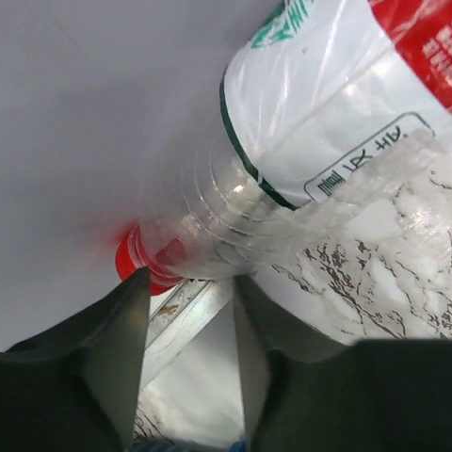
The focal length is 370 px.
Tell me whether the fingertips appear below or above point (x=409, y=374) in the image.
Above.
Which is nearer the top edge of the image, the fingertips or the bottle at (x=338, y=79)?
The bottle at (x=338, y=79).
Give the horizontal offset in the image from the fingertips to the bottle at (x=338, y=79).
3.6 cm to the right.
